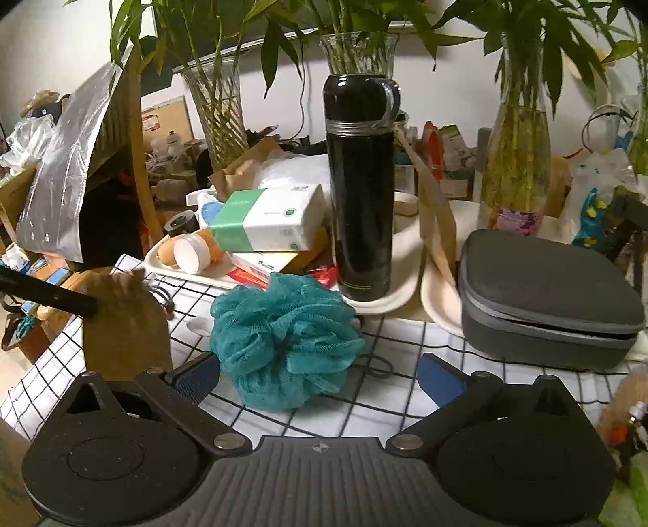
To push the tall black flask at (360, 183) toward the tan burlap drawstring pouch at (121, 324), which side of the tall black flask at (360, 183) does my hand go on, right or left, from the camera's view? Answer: right
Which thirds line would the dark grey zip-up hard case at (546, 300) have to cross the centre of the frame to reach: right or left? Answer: left
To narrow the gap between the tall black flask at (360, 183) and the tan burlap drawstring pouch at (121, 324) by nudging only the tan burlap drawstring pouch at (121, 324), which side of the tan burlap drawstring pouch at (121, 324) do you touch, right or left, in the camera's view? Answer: left
